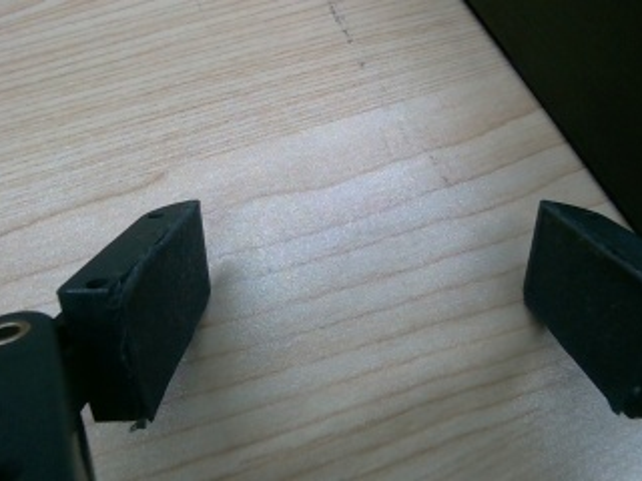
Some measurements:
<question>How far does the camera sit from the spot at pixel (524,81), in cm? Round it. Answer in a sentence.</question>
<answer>The camera is separated from the spot at pixel (524,81) by 13 cm.</answer>
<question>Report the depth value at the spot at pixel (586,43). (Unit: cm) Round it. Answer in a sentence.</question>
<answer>The spot at pixel (586,43) has a depth from the camera of 10 cm.</answer>
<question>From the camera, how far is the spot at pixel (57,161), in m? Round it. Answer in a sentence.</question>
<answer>The spot at pixel (57,161) is at a depth of 0.12 m.</answer>
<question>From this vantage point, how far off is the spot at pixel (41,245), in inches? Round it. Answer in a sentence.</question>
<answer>Along the camera's viewing axis, the spot at pixel (41,245) is 4 in out.</answer>
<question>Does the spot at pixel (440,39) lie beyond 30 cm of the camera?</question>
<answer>No</answer>
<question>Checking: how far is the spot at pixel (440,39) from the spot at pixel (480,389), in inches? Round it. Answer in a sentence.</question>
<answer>Taking depth into account, the spot at pixel (440,39) and the spot at pixel (480,389) are 4 in apart.</answer>
